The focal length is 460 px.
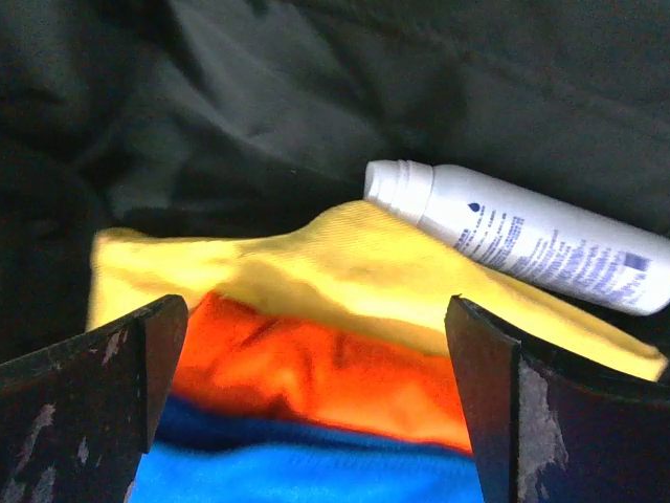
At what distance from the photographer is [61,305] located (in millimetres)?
194

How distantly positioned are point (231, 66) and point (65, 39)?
6.5 centimetres

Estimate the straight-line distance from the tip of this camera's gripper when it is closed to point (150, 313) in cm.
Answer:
5.2

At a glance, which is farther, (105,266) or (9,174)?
(105,266)

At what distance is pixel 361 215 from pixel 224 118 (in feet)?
0.255

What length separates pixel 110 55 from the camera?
0.174m

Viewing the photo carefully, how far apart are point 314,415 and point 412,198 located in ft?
0.334

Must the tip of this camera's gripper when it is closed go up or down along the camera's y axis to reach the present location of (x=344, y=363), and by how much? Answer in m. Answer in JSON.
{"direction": "down", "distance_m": 0.026}

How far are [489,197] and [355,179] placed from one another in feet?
0.205

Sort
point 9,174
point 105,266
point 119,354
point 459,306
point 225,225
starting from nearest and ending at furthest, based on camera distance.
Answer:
point 119,354 < point 459,306 < point 9,174 < point 105,266 < point 225,225

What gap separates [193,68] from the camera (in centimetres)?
20.0

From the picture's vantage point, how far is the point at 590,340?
0.205 metres

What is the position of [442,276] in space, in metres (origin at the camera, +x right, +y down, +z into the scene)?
(0.048, 0.011, 0.204)

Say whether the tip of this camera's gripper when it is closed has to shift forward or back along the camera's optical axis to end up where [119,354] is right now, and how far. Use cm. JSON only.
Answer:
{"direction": "back", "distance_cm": 4.7}

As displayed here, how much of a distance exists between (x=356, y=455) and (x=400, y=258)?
0.272ft

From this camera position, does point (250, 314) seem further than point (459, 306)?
Yes

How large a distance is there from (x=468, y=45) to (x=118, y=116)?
0.151 metres

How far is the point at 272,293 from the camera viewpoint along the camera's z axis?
19.4 cm

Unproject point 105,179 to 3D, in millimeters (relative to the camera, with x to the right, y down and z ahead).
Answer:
(-102, -32, 200)

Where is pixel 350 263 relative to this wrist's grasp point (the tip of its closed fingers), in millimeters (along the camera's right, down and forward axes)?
(13, -13, 50)

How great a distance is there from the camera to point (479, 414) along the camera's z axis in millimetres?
114

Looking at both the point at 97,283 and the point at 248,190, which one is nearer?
the point at 97,283

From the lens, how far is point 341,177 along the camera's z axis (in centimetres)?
21.9

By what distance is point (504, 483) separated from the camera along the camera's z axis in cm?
9.9

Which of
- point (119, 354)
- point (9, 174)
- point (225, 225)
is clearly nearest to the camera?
point (119, 354)

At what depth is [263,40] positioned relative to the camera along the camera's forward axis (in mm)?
188

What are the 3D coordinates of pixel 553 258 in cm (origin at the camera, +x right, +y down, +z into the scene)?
(10.2, 0.3, 21.1)
